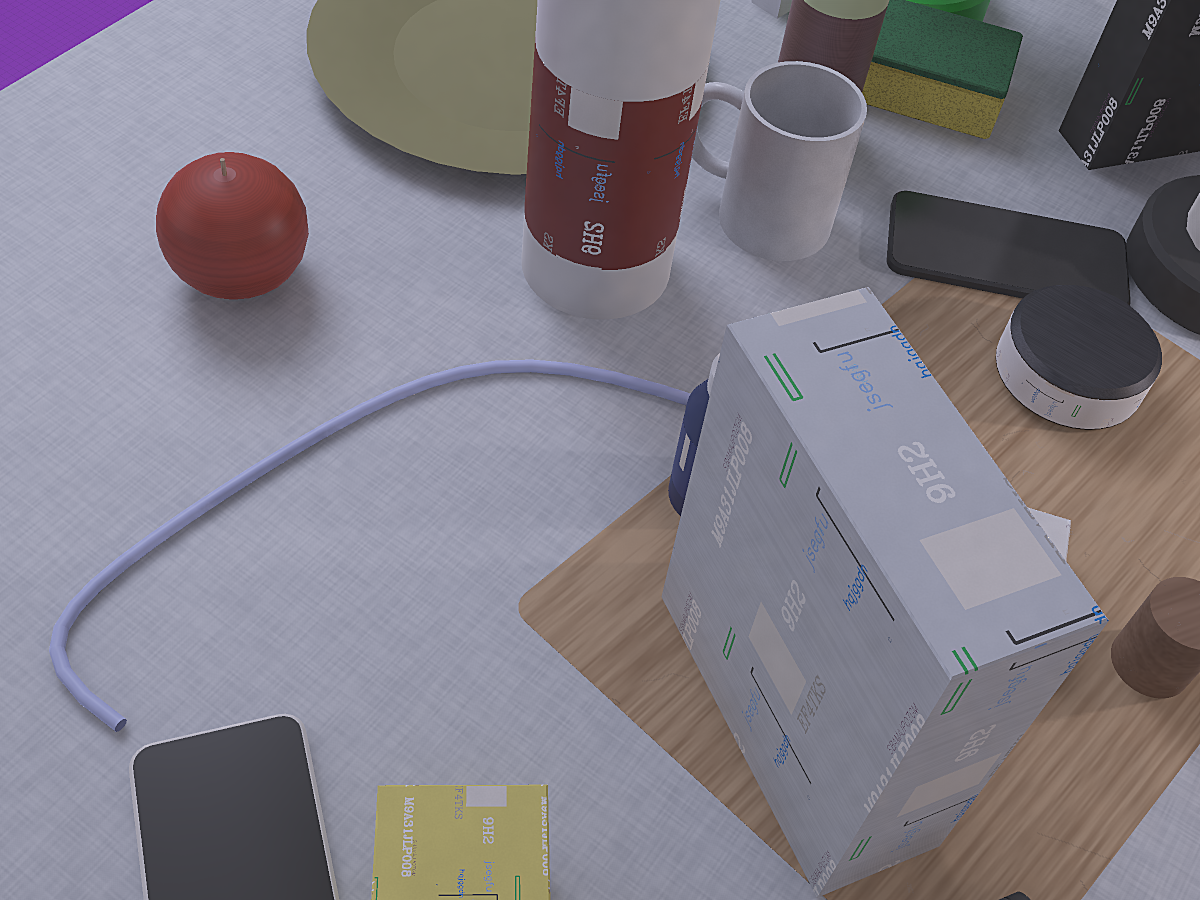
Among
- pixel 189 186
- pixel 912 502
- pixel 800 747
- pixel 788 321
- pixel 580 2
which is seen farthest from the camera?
pixel 189 186

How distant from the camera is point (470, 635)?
0.66 metres

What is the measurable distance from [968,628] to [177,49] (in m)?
0.68

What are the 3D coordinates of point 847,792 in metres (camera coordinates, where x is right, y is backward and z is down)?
(0.096, -0.538, 0.133)

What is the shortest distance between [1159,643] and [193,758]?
0.44 metres

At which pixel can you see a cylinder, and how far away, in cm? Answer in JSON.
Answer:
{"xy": [1161, 640], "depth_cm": 64.4}

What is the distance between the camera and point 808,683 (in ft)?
1.79

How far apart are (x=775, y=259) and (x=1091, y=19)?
37.2cm

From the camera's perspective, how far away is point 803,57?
839 mm

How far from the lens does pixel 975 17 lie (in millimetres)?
972

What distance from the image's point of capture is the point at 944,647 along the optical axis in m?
0.45

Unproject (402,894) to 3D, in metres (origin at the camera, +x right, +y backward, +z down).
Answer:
(-0.072, -0.509, 0.163)

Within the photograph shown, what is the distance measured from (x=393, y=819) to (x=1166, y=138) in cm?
68.5

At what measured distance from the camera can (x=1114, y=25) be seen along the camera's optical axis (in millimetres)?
859

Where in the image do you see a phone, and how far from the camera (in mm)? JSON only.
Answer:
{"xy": [1001, 248], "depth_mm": 846}

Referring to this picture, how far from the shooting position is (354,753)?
0.62 metres

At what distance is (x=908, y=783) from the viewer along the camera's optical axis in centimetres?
51.5

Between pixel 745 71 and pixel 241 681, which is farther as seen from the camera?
pixel 745 71
